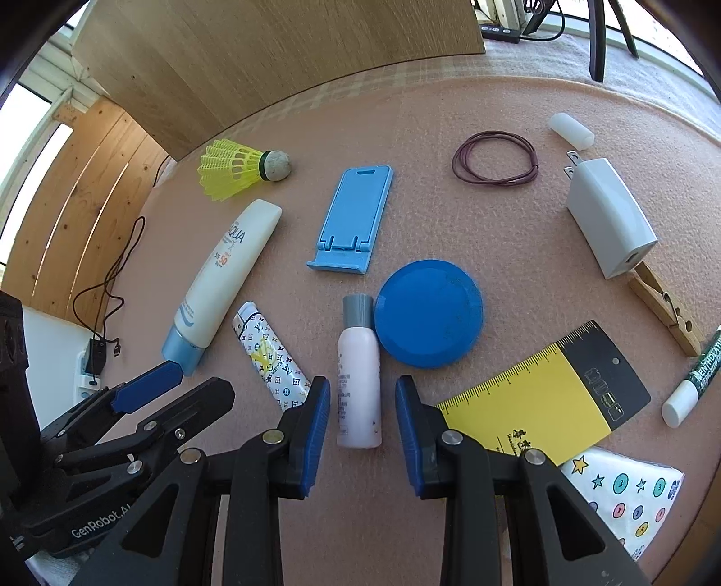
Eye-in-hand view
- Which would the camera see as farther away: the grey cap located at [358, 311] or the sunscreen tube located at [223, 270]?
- The sunscreen tube.
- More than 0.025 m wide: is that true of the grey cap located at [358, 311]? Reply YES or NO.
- NO.
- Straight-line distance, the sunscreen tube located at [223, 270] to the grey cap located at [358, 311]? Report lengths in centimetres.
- ~10.6 cm.
